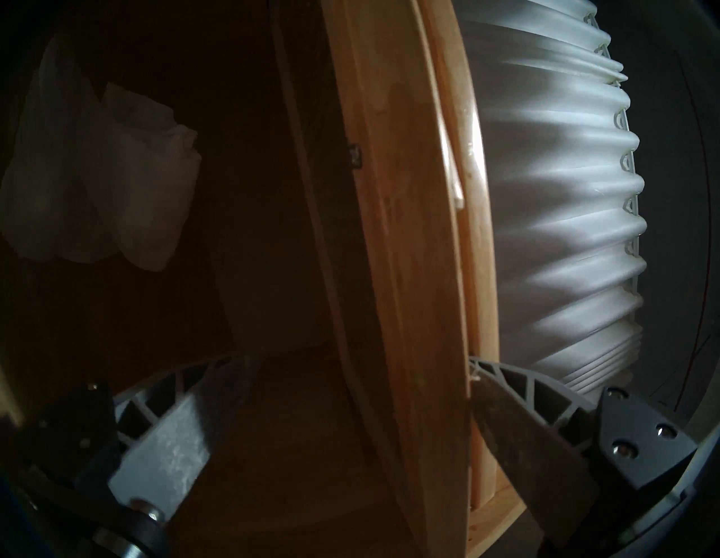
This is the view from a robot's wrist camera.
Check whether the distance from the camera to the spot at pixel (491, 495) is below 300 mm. yep
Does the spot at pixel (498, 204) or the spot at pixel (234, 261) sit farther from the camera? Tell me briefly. the spot at pixel (498, 204)
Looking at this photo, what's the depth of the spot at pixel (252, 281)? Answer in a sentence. The camera is 355 mm from the spot at pixel (252, 281).
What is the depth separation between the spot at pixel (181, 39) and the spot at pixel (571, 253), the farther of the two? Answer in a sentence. The spot at pixel (571, 253) sits 933 mm further back.
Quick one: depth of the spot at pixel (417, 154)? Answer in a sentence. It's roughly 61 mm from the lens.
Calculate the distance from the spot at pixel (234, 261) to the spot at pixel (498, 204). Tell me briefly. approx 1020 mm
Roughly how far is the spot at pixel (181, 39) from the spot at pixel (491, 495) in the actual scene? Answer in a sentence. I get 433 mm.
